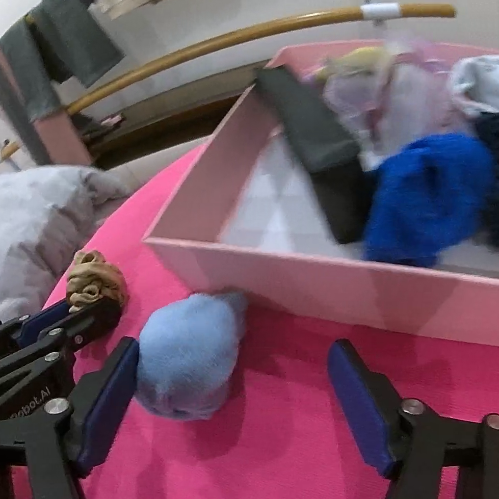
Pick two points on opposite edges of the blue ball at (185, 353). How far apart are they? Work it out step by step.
True size ~ 3.7 cm
Endpoints: (139, 349), (237, 359)
Size in the image = sqrt((237 - 139)**2 + (359 - 349)**2) = 99 px
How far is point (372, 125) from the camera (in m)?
0.17
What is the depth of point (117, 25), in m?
1.05
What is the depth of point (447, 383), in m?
0.10
